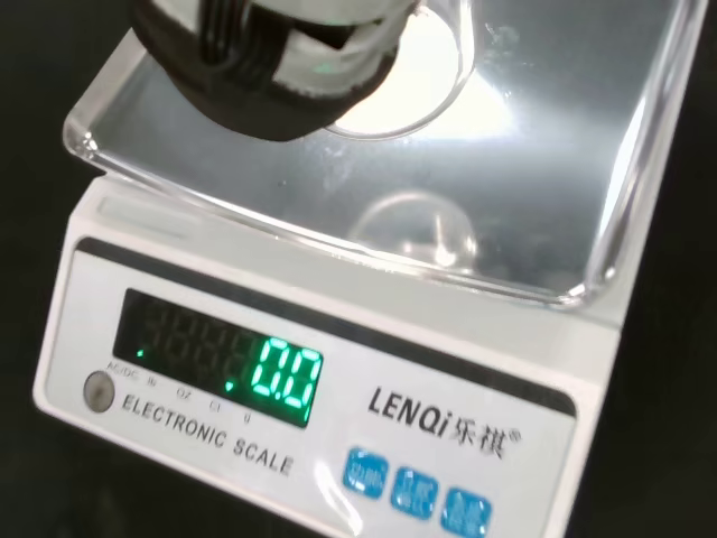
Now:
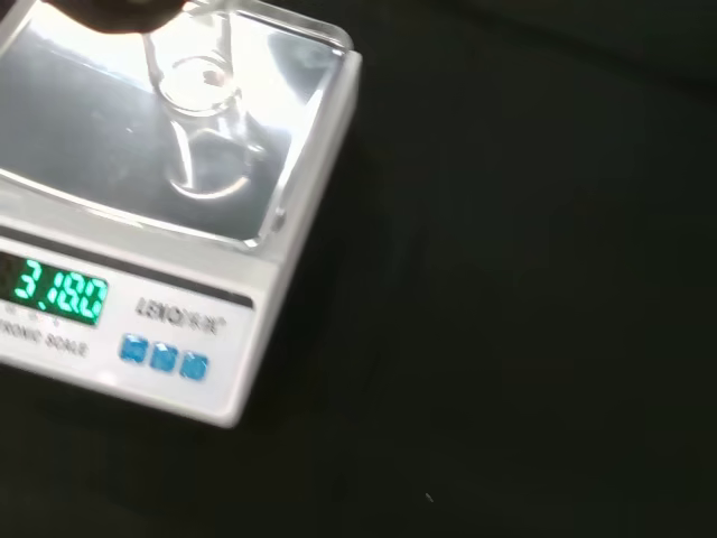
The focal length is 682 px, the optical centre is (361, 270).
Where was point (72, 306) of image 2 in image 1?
[271, 390]
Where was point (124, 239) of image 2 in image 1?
[350, 285]
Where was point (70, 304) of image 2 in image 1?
[268, 387]
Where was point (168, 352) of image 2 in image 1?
[420, 484]
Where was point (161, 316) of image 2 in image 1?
[409, 419]
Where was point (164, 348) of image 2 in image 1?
[412, 474]
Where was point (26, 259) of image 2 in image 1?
[208, 316]
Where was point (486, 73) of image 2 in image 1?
out of view
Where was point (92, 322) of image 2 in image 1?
[300, 417]
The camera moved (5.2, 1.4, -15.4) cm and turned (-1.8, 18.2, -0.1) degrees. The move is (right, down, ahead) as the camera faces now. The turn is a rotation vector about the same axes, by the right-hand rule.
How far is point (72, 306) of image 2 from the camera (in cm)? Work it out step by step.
Match in image 1: (271, 390)
Lens distortion: small
Corrected for the turn = (271, 390) rotated by (1.8, -18.2, 0.1) degrees = (33, 378)
Disparity in y = 378 - 306 = 72 px
Pixels from centre = 378 - 270 = 108 px
Depth = (focal length × move down - pixels from centre × move ahead) / disparity = (682 × 1.4 - 108 × (-15.4)) / 72 = (954.8 - (-1663.2)) / 72 = 2618 / 72 = 36.4 cm
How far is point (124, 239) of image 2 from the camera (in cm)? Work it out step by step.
Match in image 1: (350, 285)
Lens distortion: small
Corrected for the turn = (350, 285) rotated by (1.8, -18.2, 0.1) degrees = (125, 263)
Disparity in y = 263 - 239 = 24 px
Pixels from centre = 263 - 270 = -7 px
Depth = (focal length × move down - pixels from centre × move ahead) / disparity = (682 × 1.4 - (-7) × (-15.4)) / 24 = (954.8 - 107.8) / 24 = 847 / 24 = 35.3 cm
